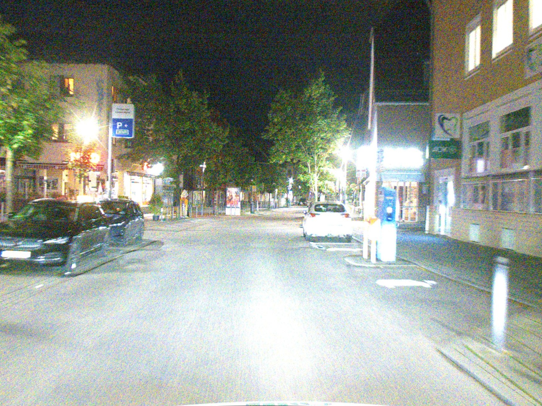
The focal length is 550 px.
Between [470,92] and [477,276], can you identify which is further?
[470,92]

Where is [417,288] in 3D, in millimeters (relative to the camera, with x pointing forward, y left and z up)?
(9664, -2574, -1427)

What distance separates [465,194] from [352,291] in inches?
523

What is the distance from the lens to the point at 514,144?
17.1 metres

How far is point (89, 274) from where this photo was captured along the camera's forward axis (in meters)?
11.1

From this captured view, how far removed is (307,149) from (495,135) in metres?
20.6

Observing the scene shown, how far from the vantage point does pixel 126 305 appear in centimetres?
797

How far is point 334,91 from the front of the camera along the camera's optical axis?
40245 mm

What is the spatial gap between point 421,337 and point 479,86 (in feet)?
50.8

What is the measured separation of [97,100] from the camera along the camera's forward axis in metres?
37.2

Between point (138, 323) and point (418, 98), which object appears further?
point (418, 98)

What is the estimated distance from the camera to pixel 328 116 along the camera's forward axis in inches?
1552

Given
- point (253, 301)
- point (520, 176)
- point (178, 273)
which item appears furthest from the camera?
point (520, 176)

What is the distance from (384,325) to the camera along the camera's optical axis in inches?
266

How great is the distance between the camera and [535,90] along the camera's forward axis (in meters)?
15.2

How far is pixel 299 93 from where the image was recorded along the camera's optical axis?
38.8 m

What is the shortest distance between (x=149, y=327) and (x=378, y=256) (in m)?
8.32

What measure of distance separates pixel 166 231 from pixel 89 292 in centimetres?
1726

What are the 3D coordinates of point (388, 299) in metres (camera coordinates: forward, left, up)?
(8.48, -1.81, -1.43)

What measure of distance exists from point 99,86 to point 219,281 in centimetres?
3011

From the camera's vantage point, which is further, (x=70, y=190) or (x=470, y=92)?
(x=70, y=190)

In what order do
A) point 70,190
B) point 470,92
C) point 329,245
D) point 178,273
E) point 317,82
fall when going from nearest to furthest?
1. point 178,273
2. point 329,245
3. point 470,92
4. point 317,82
5. point 70,190

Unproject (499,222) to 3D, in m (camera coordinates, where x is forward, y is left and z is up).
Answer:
(17.63, -7.31, -0.58)
